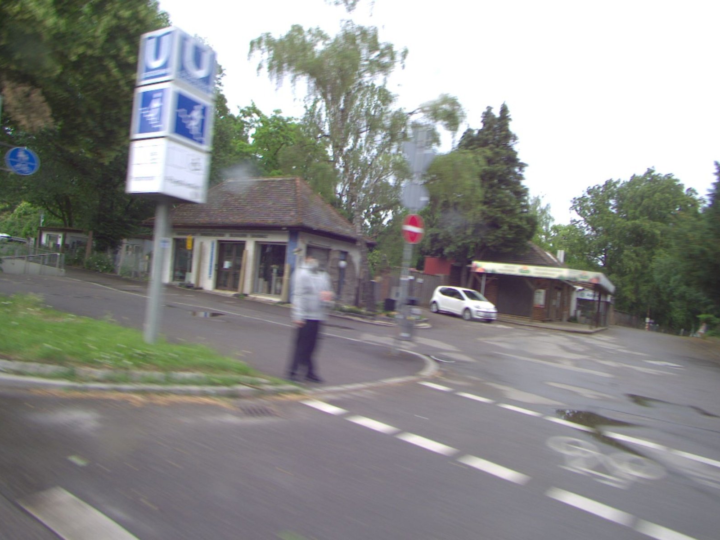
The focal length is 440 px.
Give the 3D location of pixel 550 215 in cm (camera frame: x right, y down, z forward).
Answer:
(3142, -854, 7247)

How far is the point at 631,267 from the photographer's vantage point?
5000 centimetres

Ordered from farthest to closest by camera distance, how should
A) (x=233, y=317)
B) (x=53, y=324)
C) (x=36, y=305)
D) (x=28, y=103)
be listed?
(x=233, y=317)
(x=36, y=305)
(x=28, y=103)
(x=53, y=324)

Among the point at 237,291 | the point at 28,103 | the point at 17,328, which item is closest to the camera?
the point at 17,328

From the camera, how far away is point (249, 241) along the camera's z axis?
67.0 ft

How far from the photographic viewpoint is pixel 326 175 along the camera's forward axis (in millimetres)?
14436

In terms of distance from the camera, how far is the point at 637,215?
5158 centimetres

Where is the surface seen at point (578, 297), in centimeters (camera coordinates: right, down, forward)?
(1861, 225, 3716)

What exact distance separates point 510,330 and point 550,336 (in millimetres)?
1644

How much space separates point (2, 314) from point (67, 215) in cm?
3828

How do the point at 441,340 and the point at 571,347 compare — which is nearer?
the point at 441,340

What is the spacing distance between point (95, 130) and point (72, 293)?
466cm

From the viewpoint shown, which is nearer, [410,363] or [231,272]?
[410,363]

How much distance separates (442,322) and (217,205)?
1269 cm

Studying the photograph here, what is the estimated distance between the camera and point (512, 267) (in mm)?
23630

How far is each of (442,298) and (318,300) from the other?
17.3 m

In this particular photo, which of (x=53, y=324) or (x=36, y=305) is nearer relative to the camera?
(x=53, y=324)

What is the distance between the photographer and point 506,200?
79.3 ft

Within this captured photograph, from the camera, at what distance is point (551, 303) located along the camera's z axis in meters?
27.6

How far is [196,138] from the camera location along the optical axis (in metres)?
6.28

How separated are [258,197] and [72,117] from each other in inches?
462

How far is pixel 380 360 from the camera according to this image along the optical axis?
27.9ft

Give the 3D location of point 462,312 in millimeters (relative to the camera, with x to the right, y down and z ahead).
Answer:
(4975, 2012, 21226)
